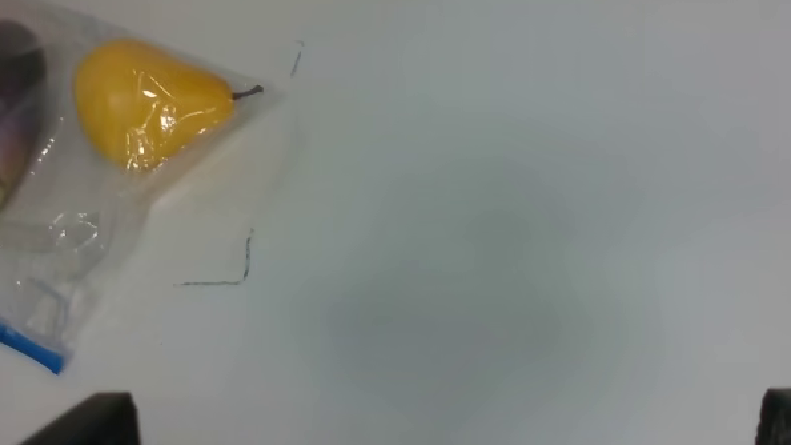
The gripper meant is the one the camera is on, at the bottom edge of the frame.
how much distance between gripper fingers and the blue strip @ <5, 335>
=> Roughly 39.4 cm.
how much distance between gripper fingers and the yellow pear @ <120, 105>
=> Roughly 43.3 cm.
